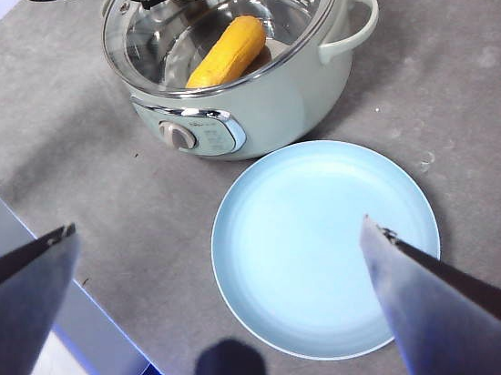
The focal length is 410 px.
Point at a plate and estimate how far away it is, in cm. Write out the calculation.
Location: (326, 248)
Edge pixels: (266, 342), (375, 151)
Apparent span = √((375 - 266)² + (342 - 151)²) = 220 px
Real span ≈ 20.0 cm
Distance = focal length × real span / apparent span = 410 × 20.0 / 220 = 37.3 cm
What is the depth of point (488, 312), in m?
0.082
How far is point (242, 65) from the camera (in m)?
0.442
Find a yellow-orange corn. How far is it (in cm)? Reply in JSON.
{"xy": [228, 52], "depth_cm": 43.3}
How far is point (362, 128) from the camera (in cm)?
43.5
